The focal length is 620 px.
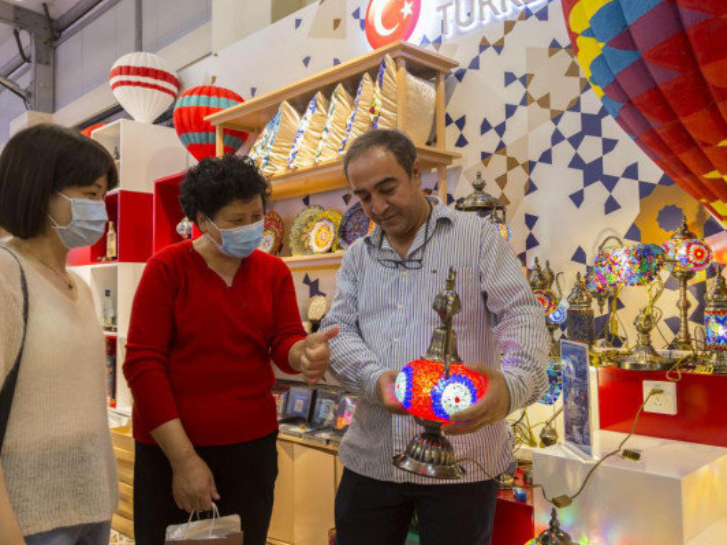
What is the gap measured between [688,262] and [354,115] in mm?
1579

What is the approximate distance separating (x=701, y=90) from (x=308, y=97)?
2.38 m

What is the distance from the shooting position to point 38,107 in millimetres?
7672

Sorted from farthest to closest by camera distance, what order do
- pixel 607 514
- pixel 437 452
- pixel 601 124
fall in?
pixel 601 124 > pixel 607 514 > pixel 437 452

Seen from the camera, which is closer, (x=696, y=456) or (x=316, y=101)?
(x=696, y=456)

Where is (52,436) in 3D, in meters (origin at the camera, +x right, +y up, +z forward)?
(-0.50, -0.26, 1.01)

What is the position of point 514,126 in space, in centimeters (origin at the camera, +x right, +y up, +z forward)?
(66, 63, 266)

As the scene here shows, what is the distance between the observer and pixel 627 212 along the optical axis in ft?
7.56

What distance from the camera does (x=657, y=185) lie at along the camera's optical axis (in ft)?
7.32

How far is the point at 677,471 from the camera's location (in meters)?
1.57

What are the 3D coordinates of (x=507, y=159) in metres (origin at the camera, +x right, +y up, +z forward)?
(0.63, 0.50, 2.68)

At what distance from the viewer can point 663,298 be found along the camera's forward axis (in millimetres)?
2245

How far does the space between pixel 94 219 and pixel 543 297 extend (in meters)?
1.54

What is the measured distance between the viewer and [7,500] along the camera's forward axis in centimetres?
89

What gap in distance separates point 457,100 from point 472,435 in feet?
6.36

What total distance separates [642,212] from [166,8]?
5.04 metres

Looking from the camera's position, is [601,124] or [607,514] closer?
[607,514]

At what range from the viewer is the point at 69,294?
1.12 metres

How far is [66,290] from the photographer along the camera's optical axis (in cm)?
111

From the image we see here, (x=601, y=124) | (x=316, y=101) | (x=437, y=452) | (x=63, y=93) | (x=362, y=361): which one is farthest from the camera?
(x=63, y=93)

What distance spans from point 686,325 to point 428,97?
4.76ft

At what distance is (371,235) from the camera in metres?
1.54

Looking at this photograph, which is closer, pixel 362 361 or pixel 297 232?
pixel 362 361
